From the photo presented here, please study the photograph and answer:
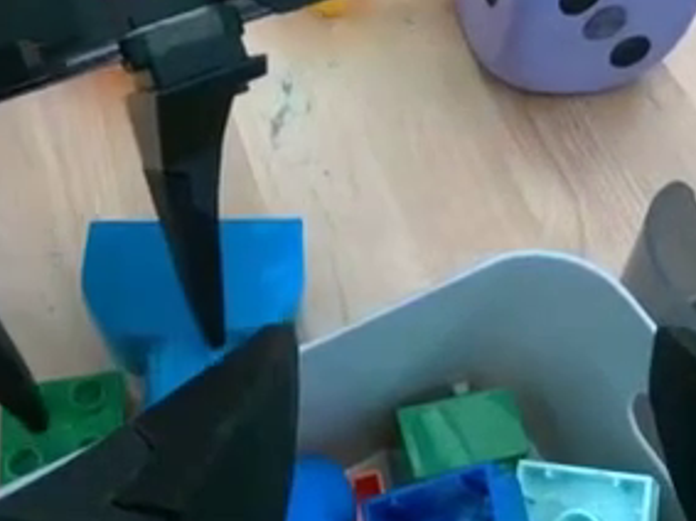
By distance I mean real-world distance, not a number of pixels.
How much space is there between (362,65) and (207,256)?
0.13 m

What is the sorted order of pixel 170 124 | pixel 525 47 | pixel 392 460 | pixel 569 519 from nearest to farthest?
pixel 569 519 < pixel 170 124 < pixel 392 460 < pixel 525 47

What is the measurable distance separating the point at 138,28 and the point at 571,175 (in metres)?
0.17

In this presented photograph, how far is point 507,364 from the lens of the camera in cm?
22.0

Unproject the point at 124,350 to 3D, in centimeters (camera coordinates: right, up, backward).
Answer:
(-6.5, -2.6, -23.8)

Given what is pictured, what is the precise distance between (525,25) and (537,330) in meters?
0.13

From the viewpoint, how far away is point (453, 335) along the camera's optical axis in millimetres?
198

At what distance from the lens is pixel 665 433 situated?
3.90 inches

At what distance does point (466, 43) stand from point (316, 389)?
20.0 cm

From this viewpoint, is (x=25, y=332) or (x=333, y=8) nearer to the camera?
(x=25, y=332)

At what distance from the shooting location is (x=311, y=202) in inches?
11.15

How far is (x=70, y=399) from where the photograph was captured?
0.23 metres

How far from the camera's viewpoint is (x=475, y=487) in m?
0.17

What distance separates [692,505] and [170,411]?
0.06 metres

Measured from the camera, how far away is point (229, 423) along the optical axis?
0.08 metres

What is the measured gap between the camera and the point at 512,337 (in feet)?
0.68

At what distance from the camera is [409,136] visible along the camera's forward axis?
0.30 metres

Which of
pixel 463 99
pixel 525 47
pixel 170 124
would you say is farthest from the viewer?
pixel 463 99

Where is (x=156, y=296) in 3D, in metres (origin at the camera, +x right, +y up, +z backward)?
(-0.055, -0.010, -0.235)

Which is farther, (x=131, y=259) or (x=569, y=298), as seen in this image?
(x=131, y=259)

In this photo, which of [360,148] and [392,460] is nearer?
[392,460]

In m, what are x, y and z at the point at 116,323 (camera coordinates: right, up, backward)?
(-0.065, -0.018, -0.233)

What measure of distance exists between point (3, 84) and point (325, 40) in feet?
0.52
